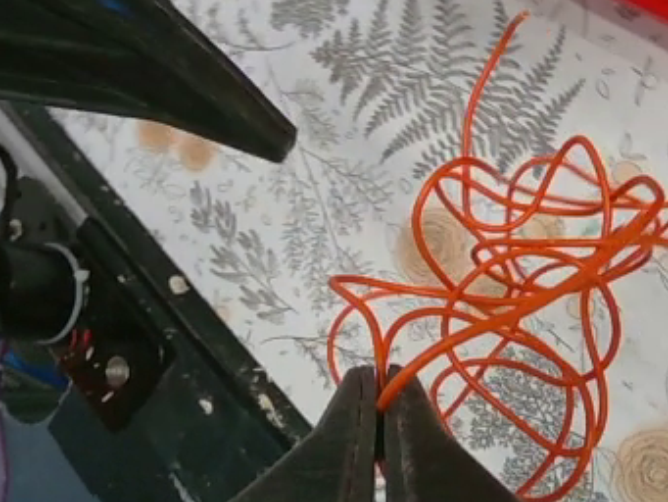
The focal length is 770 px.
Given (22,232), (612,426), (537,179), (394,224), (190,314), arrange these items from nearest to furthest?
1. (612,426)
2. (537,179)
3. (394,224)
4. (190,314)
5. (22,232)

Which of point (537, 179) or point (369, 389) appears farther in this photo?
point (537, 179)

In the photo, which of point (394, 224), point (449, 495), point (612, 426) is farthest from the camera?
point (394, 224)

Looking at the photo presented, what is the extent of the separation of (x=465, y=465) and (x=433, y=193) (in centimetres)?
29.6

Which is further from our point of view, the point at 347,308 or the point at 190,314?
the point at 190,314

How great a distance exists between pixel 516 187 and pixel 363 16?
0.13m

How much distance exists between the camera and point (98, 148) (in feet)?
1.74

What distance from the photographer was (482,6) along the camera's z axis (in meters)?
0.38

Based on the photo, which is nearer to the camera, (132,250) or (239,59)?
(239,59)

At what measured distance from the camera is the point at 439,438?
10.1 cm

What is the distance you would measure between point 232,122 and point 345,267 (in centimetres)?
25.2

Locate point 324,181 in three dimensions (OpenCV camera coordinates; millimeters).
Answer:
(-5, -37, 420)

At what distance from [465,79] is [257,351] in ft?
0.60

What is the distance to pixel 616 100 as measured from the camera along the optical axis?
0.34 meters

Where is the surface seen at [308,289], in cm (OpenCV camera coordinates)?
(-1.3, 2.1, 41.6)

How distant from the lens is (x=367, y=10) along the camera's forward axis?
0.42m

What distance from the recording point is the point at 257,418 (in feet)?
1.41

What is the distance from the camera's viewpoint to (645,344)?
31.4 cm

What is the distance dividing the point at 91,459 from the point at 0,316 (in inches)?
4.29

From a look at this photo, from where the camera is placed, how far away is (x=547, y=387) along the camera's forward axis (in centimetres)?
33.5

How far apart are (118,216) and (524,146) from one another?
28.0cm

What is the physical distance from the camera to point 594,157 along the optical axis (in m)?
0.34

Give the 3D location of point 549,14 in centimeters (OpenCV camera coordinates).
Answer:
(10.1, -11.1, 35.8)
